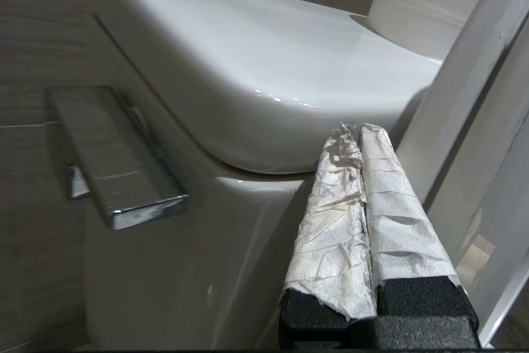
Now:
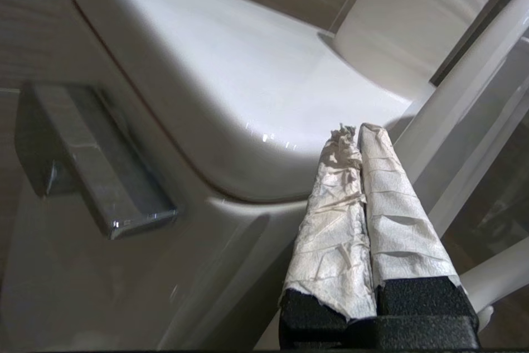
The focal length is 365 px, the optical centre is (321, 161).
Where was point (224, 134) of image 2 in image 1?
[222, 101]
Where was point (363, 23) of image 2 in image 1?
out of view
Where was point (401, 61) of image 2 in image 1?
[443, 21]
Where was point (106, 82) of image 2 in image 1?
[123, 83]
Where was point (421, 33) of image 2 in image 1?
out of view
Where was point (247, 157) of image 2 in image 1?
[250, 124]
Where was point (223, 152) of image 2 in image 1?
[224, 123]
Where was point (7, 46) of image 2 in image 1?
[64, 80]
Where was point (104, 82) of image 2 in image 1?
[121, 83]
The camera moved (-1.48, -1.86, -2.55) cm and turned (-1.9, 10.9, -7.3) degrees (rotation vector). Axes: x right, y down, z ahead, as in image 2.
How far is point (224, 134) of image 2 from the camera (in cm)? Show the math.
Match in image 1: (222, 101)
Lens distortion: small
Corrected for the turn = (222, 101) rotated by (1.9, -10.9, 7.3) degrees = (152, 66)
Parallax in x = 152 - 224 = -72 px
Pixels from centre = 152 - 321 = -169 px
Depth = (focal length * move right - pixels from centre * move ahead) / parallax = (365 * (-1.48) - (-169) * (-2.55)) / (-72) = (-540.2 - 430.95) / (-72) = -971.15 / (-72) = 13.5 cm
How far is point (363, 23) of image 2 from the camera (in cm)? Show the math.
Match in image 1: out of view, so can't triangulate
Depth by eye ≈ 29.2 cm
